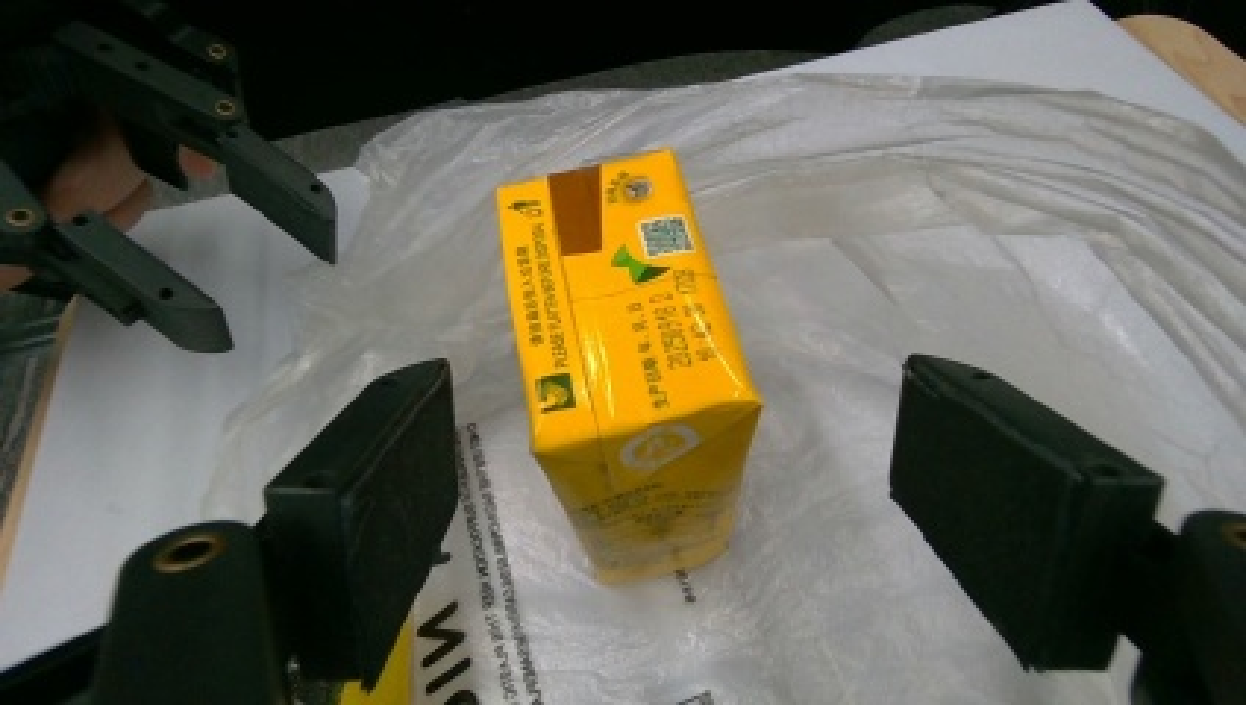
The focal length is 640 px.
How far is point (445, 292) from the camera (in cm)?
17.5
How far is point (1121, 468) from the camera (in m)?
0.065
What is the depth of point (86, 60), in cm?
17.8
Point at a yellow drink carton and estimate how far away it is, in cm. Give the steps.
Position in the image: (642, 392)
Opposite edges: (527, 392), (736, 343)
Span in pixels = √((736 - 527)² + (392 - 343)²) = 215 px
True span ≈ 3.8 cm
Depth = focal length · true span / span in pixels = 640 · 3.8 / 215 = 11.3 cm
